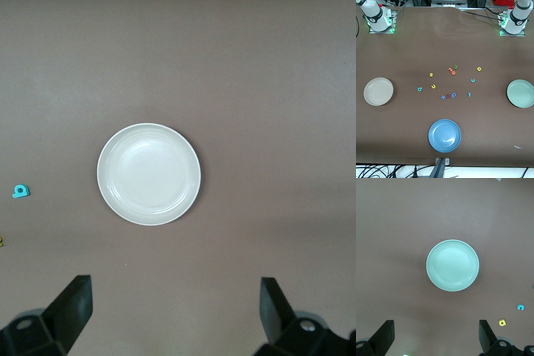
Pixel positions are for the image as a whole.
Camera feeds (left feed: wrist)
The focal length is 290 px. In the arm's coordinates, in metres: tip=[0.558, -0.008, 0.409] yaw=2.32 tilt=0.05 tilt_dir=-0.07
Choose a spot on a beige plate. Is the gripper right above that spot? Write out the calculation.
Beige plate: pixel (149, 175)
Spot straight below the gripper: (198, 179)
Gap right in the image ≈ -0.096 m
Gap up in the image ≈ 0.006 m
Image right, in the arm's axes = (cos(yaw), sin(yaw)) = (cos(2.32), sin(2.32)) = (-0.681, 0.732)
Image up, in the arm's axes = (-sin(yaw), cos(yaw)) = (-0.732, -0.681)
Move = gap right × image right + gap up × image up = -0.096 × (-0.681, 0.732) + 0.006 × (-0.732, -0.681) = (0.061, -0.074) m
Goal = tip + move = (0.558, -0.008) + (0.061, -0.074) = (0.619, -0.082) m
Length of the move = √(0.061² + (-0.074)²) = 0.096 m
Lined up (within 0.02 m)? 0.096 ≥ 0.02, so no
